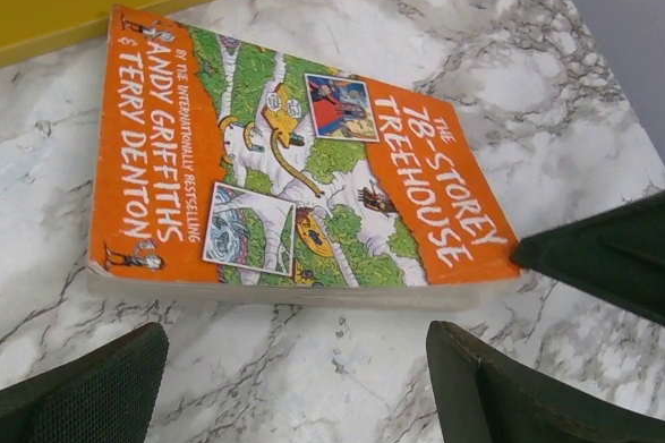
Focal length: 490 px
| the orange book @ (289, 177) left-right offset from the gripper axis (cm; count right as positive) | -0.6 |
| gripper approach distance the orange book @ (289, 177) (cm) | 10.0 |
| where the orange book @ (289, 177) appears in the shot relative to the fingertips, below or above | above |
